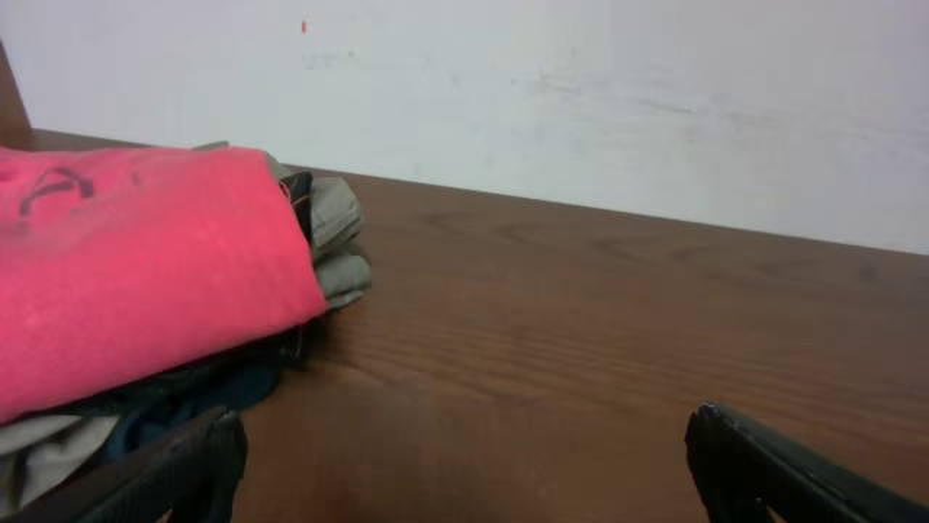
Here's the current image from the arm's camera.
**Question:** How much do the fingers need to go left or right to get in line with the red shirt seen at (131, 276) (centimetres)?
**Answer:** left 14.6 cm

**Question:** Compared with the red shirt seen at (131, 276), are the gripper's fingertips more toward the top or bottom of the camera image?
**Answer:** bottom

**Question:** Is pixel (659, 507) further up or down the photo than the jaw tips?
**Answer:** down

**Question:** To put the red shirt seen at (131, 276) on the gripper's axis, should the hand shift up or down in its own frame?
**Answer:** down

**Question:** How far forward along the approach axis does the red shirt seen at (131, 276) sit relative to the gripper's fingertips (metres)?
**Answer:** around 0.108 m

